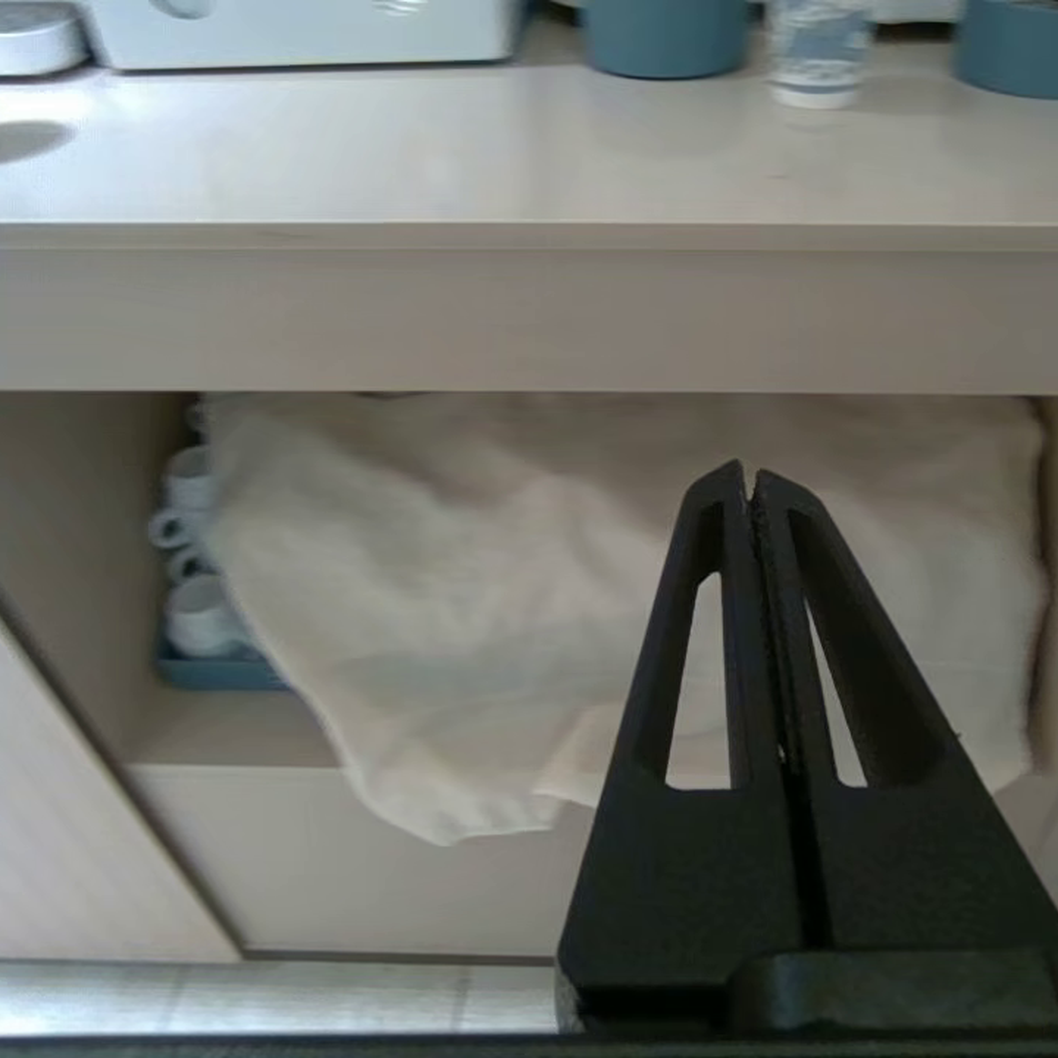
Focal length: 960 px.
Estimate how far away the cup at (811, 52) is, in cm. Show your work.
Physical size ≈ 5.6 cm
Endpoints: (772, 52), (866, 54)
Apparent size = √((866 − 772)² + (54 − 52)²) = 94 px
Distance = focal length × physical size / apparent size = 960 × 5.6 / 94 = 57.2 cm
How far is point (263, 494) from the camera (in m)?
0.798
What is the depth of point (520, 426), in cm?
79.9
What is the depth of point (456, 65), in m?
0.660
